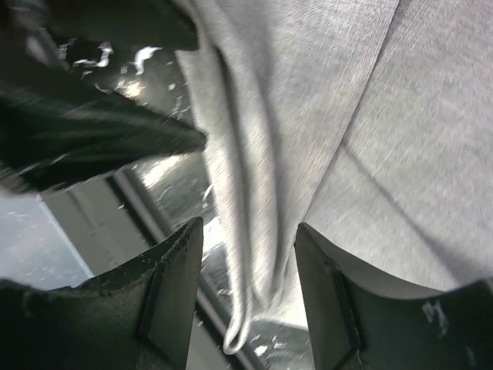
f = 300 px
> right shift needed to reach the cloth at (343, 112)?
Yes
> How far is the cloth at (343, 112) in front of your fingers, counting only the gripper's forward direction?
51 millimeters ahead.
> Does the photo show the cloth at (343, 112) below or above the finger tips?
The cloth at (343, 112) appears above the finger tips in the photo.
